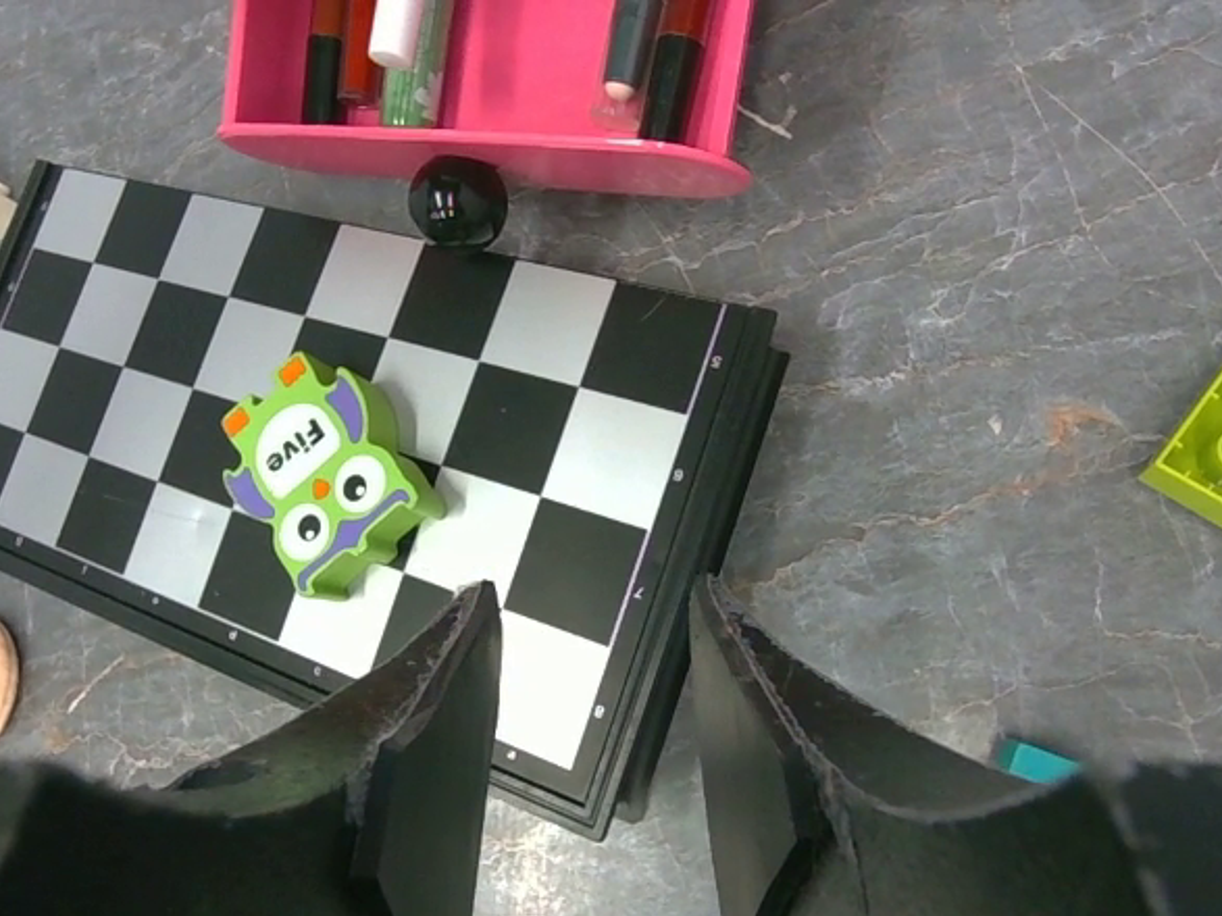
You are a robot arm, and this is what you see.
Q: Which one could be packed into the other's tight-fitting case, the chequered board near 544,365 or the green owl toy?
A: the green owl toy
Q: Which would take more copies to span the length of a table: the chequered board near 544,365 or the green owl toy?
A: the green owl toy
